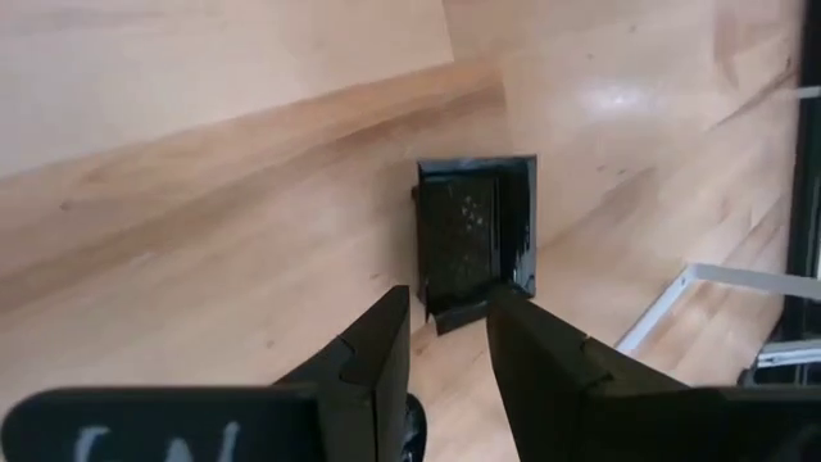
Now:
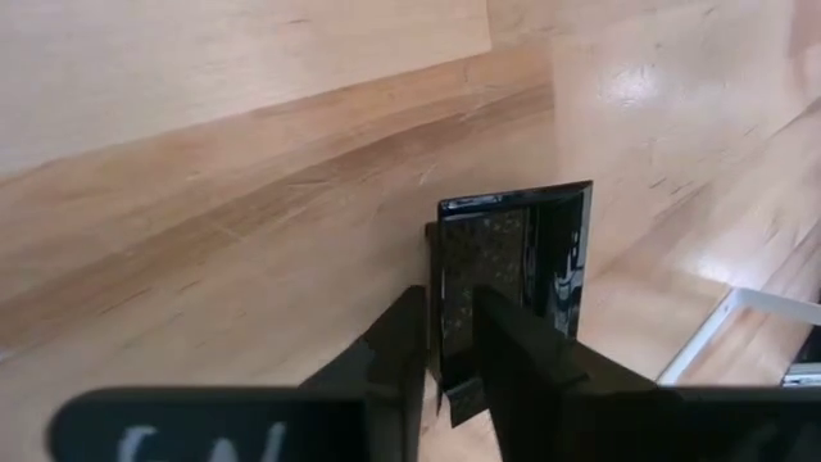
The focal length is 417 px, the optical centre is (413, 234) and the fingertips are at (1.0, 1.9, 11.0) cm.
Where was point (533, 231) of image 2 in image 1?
[495, 199]
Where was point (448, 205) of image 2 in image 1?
[426, 166]
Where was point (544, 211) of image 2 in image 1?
[502, 180]
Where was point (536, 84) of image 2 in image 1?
[491, 84]
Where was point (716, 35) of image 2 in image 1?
[643, 45]
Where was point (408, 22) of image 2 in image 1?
[391, 43]
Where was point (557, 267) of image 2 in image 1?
[518, 234]
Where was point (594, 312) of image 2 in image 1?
[550, 277]
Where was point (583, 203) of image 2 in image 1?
[528, 174]
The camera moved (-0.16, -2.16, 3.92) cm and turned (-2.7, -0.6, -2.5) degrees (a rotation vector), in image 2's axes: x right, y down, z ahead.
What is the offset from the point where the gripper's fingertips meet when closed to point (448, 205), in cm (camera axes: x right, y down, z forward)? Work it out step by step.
In image 1: (426, 166)
Lens distortion: small
Corrected for the turn = (426, 166) rotated by (2.7, 0.6, 2.5) degrees = (434, 146)
Parallax in y = 146 - 205 = -59 px
Pixels from centre = 146 - 234 = -88 px
Depth = (focal length × move down - pixels from centre × move ahead) / parallax = (417 × (-2.16) - (-88) × 3.92) / (-59) = (-900.72 - (-344.96)) / (-59) = -555.76 / (-59) = 9.4 cm
Right of the camera = (x - centre x) × depth / focal length = (448 - 413) × 9.4 / 417 = 0.8 cm
Down from the camera = (y - centre y) × depth / focal length = (205 - 234) × 9.4 / 417 = -0.7 cm
From the fingertips = (right, down, depth) - fingertips = (0.8, -0.7, 9.4) - (1.0, 1.9, 11.0) = (-0.2, -2.6, -1.6) cm
Between the fingers? no
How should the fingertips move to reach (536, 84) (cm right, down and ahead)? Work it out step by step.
In image 1: (491, 84)
Lens distortion: small
Corrected for the turn = (491, 84) rotated by (2.7, 0.6, 2.5) degrees = (504, 65)
Parallax in x = 504 - 536 = -32 px
Pixels from centre = 504 - 413 = 91 px
Depth = (focal length × move right - pixels from centre × move ahead) / parallax = (417 × (-0.16) - 91 × 3.92) / (-32) = (-66.72 - 356.72) / (-32) = -423.44 / (-32) = 13.2 cm
Right of the camera = (x - centre x) × depth / focal length = (536 - 413) × 13.2 / 417 = 3.9 cm
Down from the camera = (y - centre y) × depth / focal length = (84 - 234) × 13.2 / 417 = -4.7 cm
From the fingertips = (right, down, depth) - fingertips = (3.9, -4.7, 13.2) - (1.0, 1.9, 11.0) = (2.9, -6.6, 2.2) cm
Between the fingers? no
